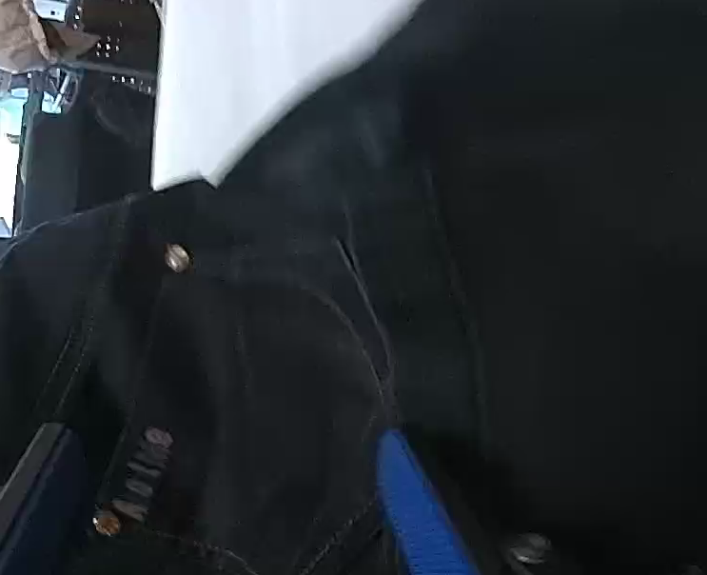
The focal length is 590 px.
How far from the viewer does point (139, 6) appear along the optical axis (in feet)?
4.768

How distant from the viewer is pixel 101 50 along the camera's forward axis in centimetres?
136.3

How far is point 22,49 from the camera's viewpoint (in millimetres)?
1005

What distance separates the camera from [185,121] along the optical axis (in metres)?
0.349

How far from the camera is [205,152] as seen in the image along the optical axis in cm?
32.6

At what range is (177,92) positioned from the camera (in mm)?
362

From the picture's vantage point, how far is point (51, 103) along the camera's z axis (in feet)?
4.532

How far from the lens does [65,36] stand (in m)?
1.132

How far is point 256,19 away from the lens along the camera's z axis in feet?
0.910
